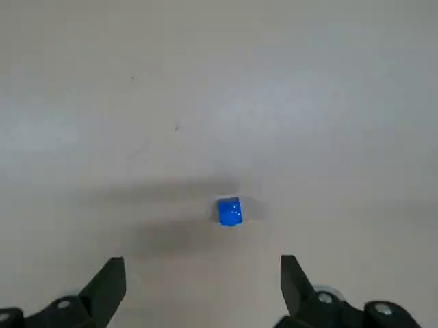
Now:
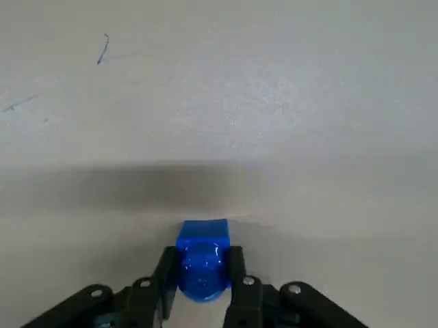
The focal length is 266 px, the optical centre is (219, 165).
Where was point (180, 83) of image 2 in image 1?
[209, 139]
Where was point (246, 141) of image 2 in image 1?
[240, 163]
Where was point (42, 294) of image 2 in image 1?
[150, 236]
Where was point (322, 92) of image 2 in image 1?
[274, 139]
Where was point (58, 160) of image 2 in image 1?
[157, 175]
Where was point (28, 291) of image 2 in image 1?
[145, 235]
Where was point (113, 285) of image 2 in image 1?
[183, 231]
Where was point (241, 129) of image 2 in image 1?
[238, 158]
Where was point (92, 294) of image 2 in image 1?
on the gripper
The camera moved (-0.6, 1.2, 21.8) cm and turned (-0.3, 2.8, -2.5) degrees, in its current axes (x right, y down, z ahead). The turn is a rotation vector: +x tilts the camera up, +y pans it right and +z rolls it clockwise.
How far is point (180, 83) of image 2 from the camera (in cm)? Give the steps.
Match in image 1: (209, 139)
Lens distortion: small
With the camera's turn undone = (209, 139) rotated by (0.3, -2.8, 2.5) degrees = (197, 137)
Parallax in y = 137 - 83 = 54 px
Pixels from centre = 137 - 165 = -28 px
Depth = (focal length * move down - pixels from centre * move ahead) / parallax = (266 * 1.2 - (-28) * 21.8) / 54 = (319.2 - (-610.4)) / 54 = 929.6 / 54 = 17.2 cm
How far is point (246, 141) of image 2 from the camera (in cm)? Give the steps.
Match in image 1: (240, 163)
Lens distortion: small
With the camera's turn undone = (240, 163) rotated by (0.3, -2.8, 2.5) degrees = (227, 162)
Parallax in y = 162 - 141 = 21 px
Pixels from centre = 162 - 165 = -3 px
Depth = (focal length * move down - pixels from centre * move ahead) / parallax = (266 * 1.2 - (-3) * 21.8) / 21 = (319.2 - (-65.4)) / 21 = 384.6 / 21 = 18.3 cm
